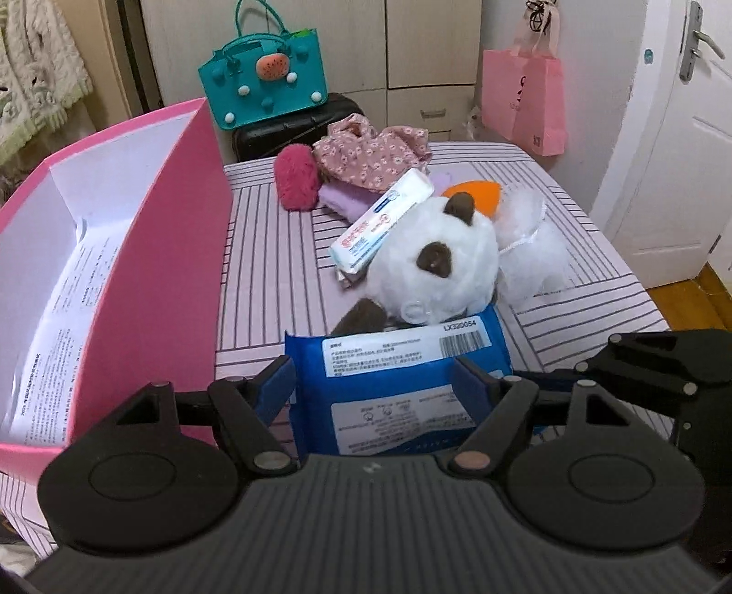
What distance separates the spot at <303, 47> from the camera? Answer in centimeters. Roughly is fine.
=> The range from the camera to the spot at <303, 47> is 66 cm.
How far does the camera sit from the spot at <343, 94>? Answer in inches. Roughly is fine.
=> Along the camera's viewing axis, the spot at <343, 94> is 38 in out.
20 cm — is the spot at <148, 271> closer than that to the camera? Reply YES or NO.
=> YES
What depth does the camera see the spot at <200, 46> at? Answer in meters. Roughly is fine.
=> Relative to the camera, the spot at <200, 46> sits at a depth of 0.69 m.
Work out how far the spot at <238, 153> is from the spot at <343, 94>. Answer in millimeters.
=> The distance separating the spot at <238, 153> and the spot at <343, 94> is roughly 404 mm.
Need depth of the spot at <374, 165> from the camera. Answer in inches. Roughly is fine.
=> The distance between the lens and the spot at <374, 165> is 10 in.
